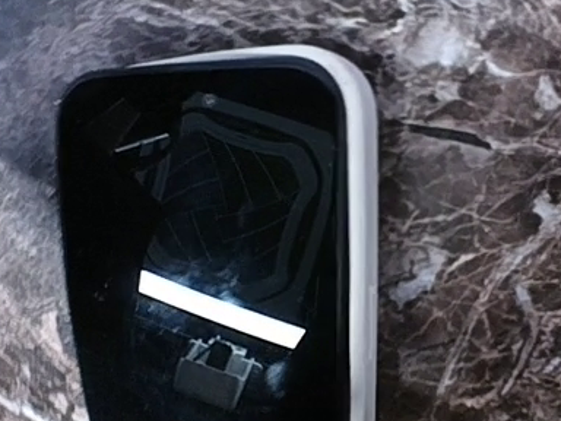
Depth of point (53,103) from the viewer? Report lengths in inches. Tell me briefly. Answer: Seen from the camera, point (53,103) lies at a depth of 5.7in.
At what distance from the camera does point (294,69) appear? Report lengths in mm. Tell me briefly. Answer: Point (294,69) appears at a camera distance of 93mm.
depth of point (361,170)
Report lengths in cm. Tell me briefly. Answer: The camera is separated from point (361,170) by 9.2cm.
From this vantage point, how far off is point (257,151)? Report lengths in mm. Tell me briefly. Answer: Measured from the camera, point (257,151) is 98mm away.
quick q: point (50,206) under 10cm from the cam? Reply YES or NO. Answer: NO.
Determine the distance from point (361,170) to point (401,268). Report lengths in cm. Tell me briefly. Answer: Straight-line distance, point (361,170) to point (401,268): 2.6cm.
